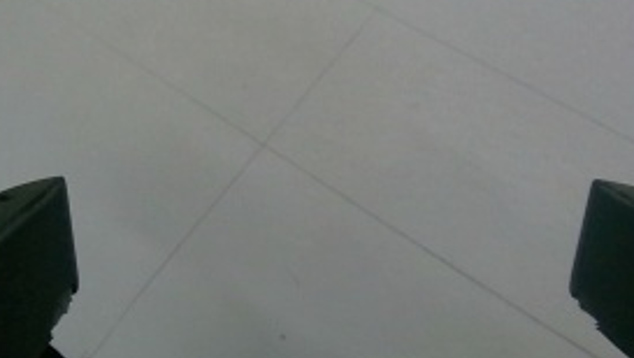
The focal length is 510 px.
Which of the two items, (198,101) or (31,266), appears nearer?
(31,266)

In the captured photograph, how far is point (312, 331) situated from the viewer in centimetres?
18.1

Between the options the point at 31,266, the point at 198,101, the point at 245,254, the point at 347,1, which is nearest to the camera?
the point at 31,266

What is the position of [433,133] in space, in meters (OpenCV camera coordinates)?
(0.049, -0.019, 0.218)

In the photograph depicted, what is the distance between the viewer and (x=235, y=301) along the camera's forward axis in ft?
0.60

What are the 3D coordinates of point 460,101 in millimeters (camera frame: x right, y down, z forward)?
(62, -34, 226)

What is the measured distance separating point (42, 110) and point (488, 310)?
19.8 cm

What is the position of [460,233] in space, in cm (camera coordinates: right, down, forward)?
(5.5, 2.1, 20.0)

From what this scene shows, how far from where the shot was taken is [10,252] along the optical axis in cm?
6.8

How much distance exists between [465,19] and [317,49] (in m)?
0.07

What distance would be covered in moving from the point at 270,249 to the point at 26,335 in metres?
0.12

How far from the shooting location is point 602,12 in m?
0.25

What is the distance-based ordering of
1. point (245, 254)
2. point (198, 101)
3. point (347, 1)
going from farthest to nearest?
point (347, 1)
point (198, 101)
point (245, 254)

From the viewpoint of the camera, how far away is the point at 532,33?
244mm

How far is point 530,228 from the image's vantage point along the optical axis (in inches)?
8.00

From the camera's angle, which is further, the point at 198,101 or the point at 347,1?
the point at 347,1

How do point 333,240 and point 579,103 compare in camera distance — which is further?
point 579,103

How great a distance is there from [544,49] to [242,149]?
0.15m

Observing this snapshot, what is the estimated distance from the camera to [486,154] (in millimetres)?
216

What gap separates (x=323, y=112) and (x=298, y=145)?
0.064 feet

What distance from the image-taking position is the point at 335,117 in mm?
218

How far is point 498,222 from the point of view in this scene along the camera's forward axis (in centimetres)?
20.3

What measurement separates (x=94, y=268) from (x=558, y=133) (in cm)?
19.7
